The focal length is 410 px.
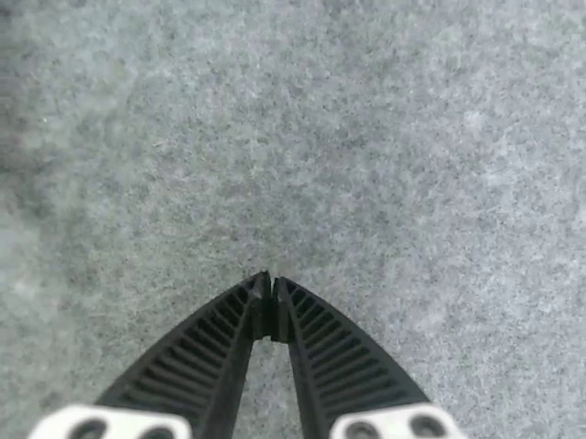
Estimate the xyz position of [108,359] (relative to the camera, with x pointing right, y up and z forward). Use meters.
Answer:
(-0.057, -0.046, 0.133)

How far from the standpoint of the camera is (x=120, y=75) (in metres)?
0.137

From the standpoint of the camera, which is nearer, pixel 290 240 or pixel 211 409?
pixel 211 409

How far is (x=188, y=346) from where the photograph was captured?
3.82 inches

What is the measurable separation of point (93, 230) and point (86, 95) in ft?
0.143

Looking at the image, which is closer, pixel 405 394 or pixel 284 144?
pixel 405 394

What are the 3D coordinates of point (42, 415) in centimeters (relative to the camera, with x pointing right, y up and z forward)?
(-7.7, -6.2, 12.9)

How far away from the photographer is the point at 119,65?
0.137 metres

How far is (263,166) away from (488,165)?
8.6 cm

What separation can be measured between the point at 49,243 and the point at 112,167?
3.0cm

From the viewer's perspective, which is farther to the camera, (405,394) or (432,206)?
(432,206)

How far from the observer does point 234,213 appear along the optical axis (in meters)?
0.142

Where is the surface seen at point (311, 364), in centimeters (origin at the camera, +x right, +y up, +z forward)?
(0.5, -3.3, 9.1)

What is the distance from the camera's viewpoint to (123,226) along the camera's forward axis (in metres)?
0.135

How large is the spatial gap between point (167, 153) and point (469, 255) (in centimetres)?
11.5

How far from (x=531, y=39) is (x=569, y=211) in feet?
0.228

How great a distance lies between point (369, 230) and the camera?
15.0 centimetres

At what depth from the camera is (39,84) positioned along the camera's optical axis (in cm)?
13.3

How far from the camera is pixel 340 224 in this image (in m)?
0.148

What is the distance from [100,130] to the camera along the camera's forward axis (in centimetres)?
13.5

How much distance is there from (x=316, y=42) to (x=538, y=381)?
153mm
